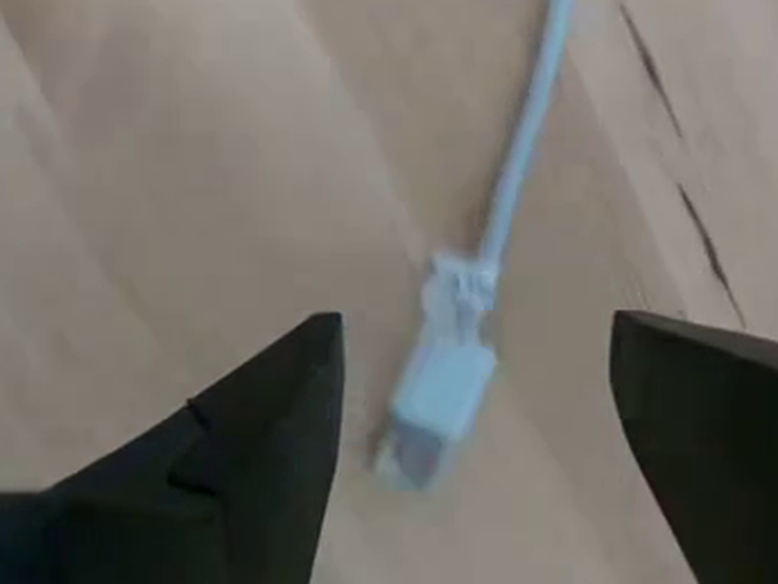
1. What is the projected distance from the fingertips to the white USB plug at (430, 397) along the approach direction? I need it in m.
Approx. 0.017 m.
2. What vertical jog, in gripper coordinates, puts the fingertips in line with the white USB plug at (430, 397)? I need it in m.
Down 0.022 m.
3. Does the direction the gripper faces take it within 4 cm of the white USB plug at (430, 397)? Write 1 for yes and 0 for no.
1
